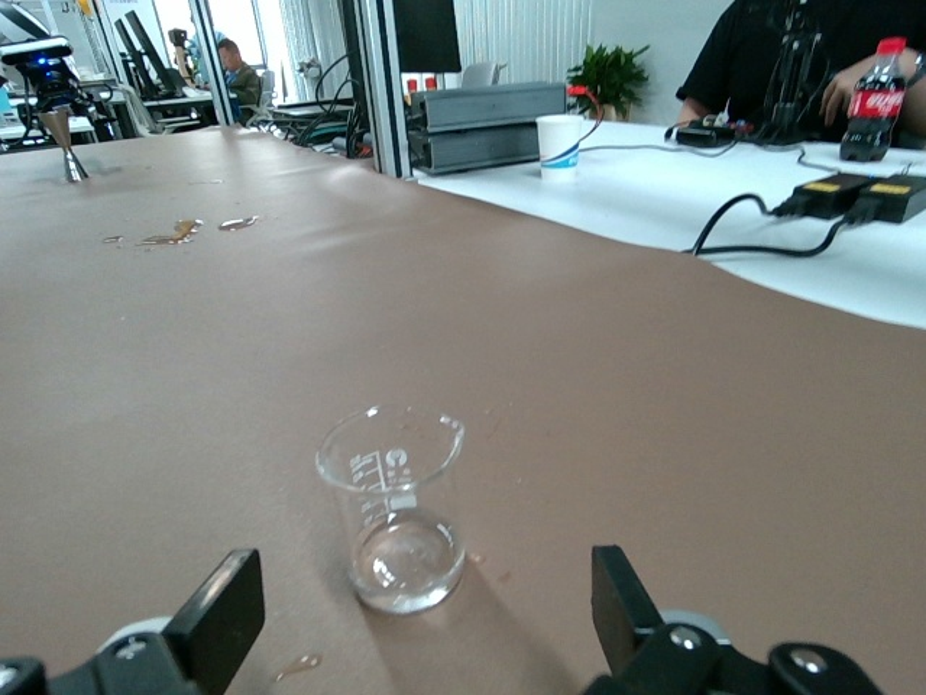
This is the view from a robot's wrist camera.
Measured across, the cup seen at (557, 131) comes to 5.4cm.
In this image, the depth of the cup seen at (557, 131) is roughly 79.3cm.
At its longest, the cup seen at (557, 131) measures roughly 8.9cm.
